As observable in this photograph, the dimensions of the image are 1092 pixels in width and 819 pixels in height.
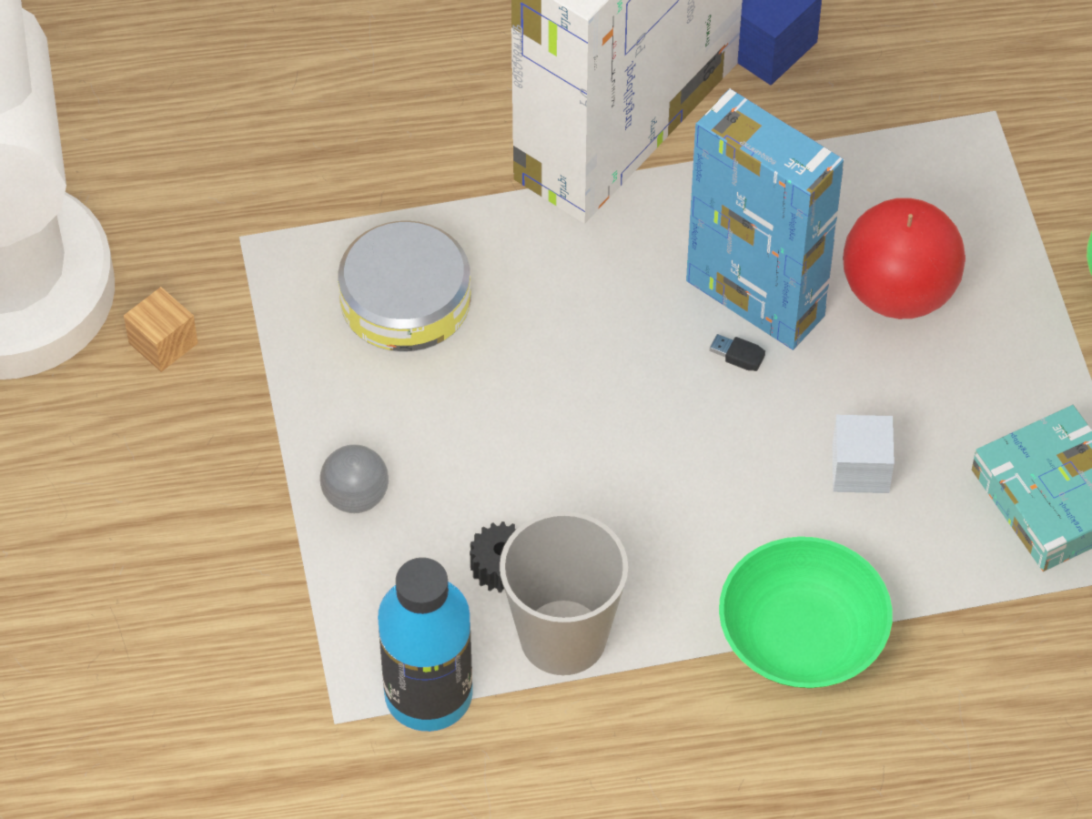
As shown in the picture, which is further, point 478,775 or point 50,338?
point 50,338

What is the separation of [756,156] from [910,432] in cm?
21.8

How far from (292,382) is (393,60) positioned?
27.1 cm

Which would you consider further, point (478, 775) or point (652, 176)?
point (652, 176)

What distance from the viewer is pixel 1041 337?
85.73 inches

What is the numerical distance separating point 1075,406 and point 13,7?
0.71 m

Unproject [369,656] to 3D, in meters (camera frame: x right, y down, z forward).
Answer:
(-0.107, 0.150, 2.049)

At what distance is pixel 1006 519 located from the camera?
6.889 ft

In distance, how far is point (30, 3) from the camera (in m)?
2.33

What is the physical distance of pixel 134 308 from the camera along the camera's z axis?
215.2 cm

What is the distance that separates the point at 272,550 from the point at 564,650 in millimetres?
208

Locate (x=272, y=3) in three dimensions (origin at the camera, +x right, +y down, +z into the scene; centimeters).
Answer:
(-18.9, -28.1, 233.1)

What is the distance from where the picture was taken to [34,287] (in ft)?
7.01

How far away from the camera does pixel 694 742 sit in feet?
6.62

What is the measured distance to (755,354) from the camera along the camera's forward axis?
2.16m

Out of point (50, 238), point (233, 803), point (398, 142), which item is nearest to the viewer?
point (233, 803)

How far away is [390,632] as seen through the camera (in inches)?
76.56
